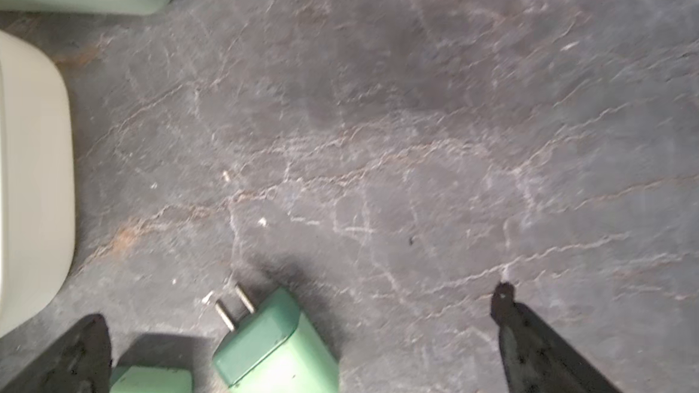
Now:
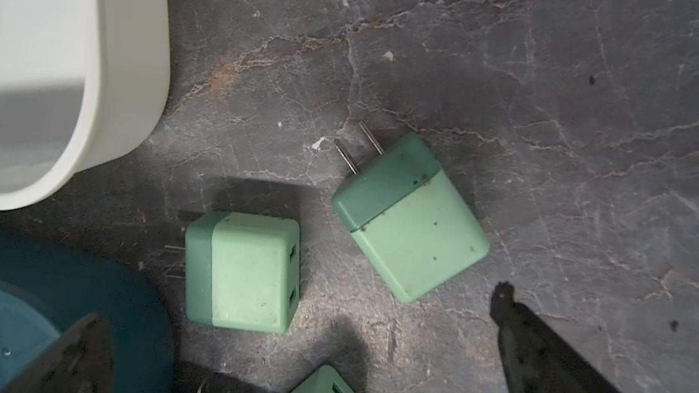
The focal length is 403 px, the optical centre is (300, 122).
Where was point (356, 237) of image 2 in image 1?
[232, 391]
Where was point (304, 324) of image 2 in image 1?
out of view
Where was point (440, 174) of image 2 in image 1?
[302, 327]
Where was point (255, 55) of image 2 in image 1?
[153, 221]
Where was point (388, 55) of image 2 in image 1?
[262, 222]
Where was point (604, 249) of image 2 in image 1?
[432, 377]
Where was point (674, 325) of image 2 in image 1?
out of view
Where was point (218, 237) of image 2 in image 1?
out of view
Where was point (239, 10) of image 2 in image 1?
[139, 182]
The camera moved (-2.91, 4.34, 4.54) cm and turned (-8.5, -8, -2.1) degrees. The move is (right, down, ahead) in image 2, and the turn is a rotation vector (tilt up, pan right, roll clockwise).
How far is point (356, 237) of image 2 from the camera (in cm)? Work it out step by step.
Same point in image 1: (232, 391)
Lens distortion: small, but non-square pixels can throw off triangulation
Depth ≈ 15.4 cm
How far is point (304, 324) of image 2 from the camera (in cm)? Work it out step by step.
Same point in image 1: out of view, so can't triangulate
Depth ≈ 18.8 cm
